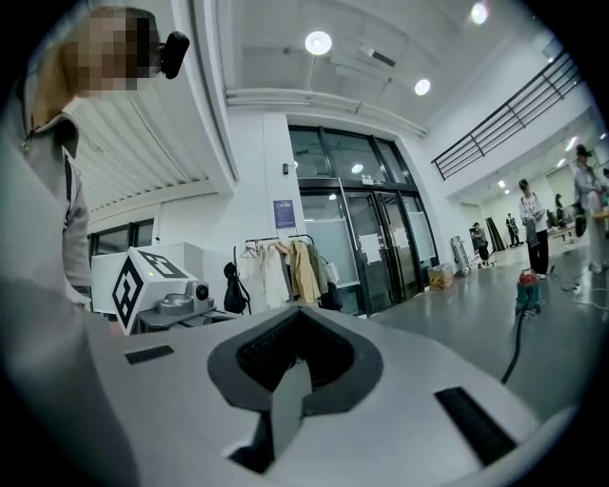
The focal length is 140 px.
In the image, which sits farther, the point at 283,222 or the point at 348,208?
the point at 348,208

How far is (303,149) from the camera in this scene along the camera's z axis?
3.088 metres

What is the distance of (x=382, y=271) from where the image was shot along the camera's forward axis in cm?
265.0

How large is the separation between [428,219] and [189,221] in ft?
17.777

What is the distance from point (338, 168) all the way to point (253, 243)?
101.81 inches

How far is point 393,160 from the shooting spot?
3.717 meters

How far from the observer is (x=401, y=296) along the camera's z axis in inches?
101.24

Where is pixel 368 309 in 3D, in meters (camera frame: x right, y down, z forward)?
(1.265, 1.337, 2.378)

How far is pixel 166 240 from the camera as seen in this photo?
1.768 metres

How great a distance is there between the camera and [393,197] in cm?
315.8

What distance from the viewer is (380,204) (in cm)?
295.0

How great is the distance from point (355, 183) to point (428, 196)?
2327 mm

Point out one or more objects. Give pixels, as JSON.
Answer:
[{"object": "vacuum cleaner", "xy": [525, 290]}]

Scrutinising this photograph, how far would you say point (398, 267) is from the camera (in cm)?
265.7

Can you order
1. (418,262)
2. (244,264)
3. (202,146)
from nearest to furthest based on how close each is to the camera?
(202,146) → (244,264) → (418,262)

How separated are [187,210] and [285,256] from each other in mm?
1747

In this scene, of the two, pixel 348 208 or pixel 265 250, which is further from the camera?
pixel 348 208

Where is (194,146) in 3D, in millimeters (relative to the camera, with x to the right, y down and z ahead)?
(-1051, -912, 1092)
